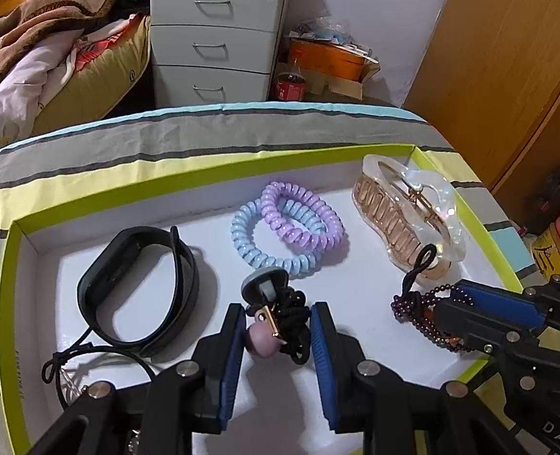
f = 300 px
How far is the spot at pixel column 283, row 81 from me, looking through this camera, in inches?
Relative to the camera, the spot at pixel column 283, row 81 sits at a depth of 36.0 inches.
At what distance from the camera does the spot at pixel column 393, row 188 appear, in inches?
From where the picture was taken, the spot at pixel column 393, row 188 is about 6.6 inches away.
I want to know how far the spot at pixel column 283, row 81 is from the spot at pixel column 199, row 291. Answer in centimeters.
The 3D distance between the spot at pixel column 283, row 81 and the spot at pixel column 199, row 291 comes to 93.4 centimeters.
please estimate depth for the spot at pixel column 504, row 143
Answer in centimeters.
From the viewpoint of this photo, the spot at pixel column 504, row 143 is 54.6 centimeters away.
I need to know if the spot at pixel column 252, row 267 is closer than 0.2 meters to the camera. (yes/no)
Yes.
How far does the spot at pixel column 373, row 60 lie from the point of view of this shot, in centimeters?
Measured from the camera, the spot at pixel column 373, row 60 is 94.9 centimeters away.
